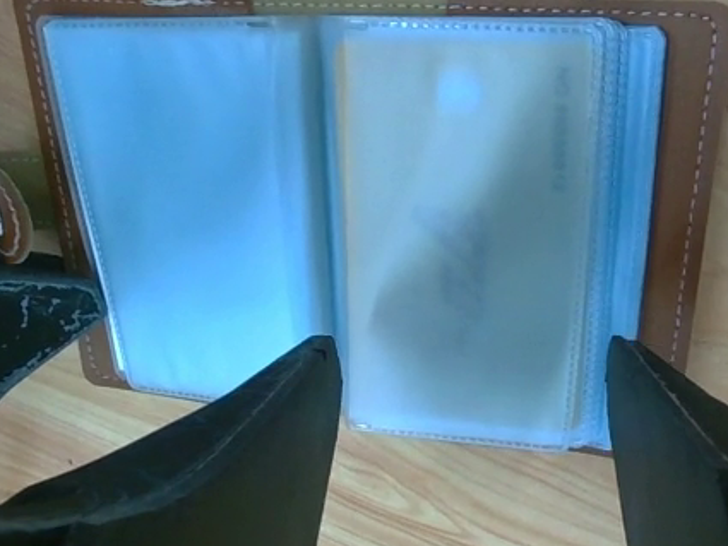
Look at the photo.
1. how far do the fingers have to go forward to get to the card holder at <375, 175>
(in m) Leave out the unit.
0.033
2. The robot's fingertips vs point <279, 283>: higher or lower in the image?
Lower.
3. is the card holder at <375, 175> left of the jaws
Yep.
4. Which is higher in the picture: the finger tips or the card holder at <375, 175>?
The card holder at <375, 175>.
